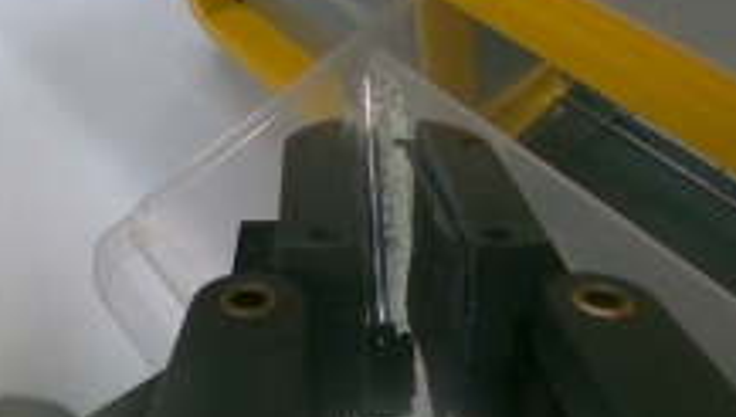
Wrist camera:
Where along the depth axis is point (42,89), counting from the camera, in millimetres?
317 mm
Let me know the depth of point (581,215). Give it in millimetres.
131 mm
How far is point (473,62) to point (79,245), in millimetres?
162 mm
